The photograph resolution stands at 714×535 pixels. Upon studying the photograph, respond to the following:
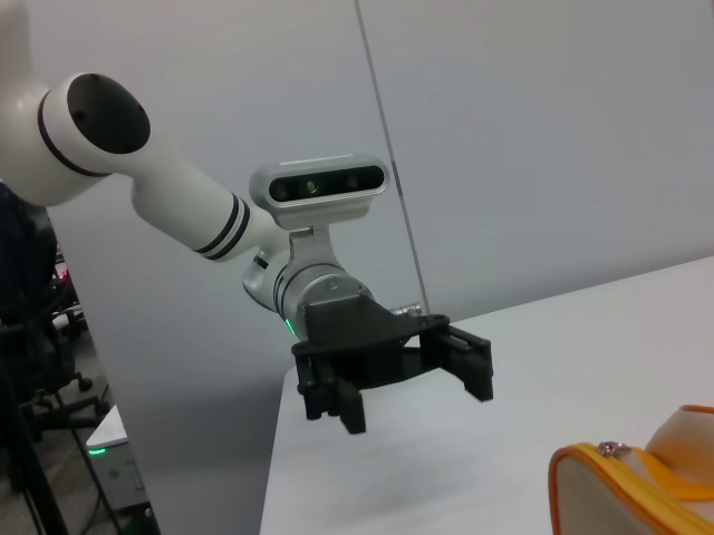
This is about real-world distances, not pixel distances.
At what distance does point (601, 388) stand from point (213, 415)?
49.7cm

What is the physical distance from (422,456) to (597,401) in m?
0.165

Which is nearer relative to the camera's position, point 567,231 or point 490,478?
point 490,478

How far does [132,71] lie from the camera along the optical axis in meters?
0.794

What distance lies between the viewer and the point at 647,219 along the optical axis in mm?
876

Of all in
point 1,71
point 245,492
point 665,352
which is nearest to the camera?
point 1,71

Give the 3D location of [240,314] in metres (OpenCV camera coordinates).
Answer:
(-0.157, 0.058, 0.856)

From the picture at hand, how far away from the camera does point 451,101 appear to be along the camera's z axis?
2.707 ft

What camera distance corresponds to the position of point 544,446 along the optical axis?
0.556m

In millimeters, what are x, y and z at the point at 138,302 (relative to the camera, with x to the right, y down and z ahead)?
(-280, 42, 843)

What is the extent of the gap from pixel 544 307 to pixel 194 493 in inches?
20.68

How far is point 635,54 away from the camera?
0.825 metres

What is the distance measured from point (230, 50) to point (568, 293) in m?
0.521

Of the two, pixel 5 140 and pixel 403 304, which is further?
pixel 403 304

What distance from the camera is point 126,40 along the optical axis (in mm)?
785

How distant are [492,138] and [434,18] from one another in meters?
0.159

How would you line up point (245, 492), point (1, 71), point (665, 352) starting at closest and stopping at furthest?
point (1, 71) < point (665, 352) < point (245, 492)

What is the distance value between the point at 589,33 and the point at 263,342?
1.805 feet

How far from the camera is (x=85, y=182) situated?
488mm

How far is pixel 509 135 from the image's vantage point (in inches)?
33.08

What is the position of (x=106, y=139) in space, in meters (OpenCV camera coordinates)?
(-0.175, -0.088, 0.461)

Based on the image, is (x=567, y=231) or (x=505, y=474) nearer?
(x=505, y=474)

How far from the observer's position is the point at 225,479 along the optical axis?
0.911m
